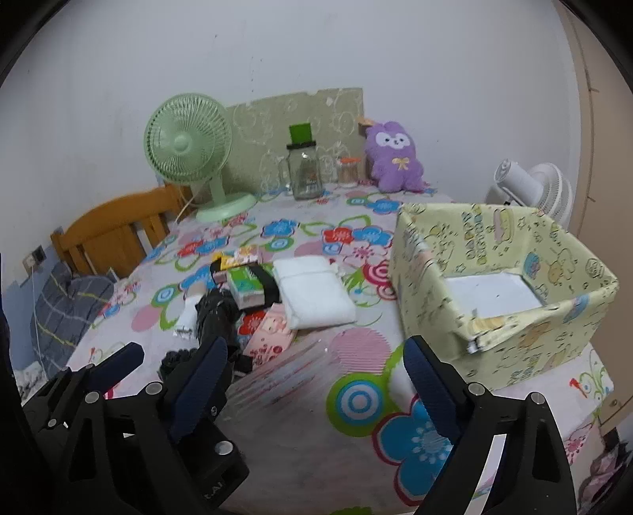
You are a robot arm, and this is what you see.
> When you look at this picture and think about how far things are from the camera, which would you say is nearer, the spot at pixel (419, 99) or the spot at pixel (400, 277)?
The nearer one is the spot at pixel (400, 277).
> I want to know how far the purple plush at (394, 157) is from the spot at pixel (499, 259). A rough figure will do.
Looks like 16 inches.
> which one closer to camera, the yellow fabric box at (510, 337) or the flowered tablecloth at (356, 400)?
The closer one is the yellow fabric box.
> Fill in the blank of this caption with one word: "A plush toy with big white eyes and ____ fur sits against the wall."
Purple
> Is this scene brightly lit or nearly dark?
Brightly lit
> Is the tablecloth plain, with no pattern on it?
No, it's patterned
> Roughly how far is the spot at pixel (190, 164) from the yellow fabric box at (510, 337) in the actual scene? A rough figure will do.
Roughly 23 inches.
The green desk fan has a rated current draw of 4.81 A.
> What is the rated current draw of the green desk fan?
The green desk fan is rated to draw 4.81 A.
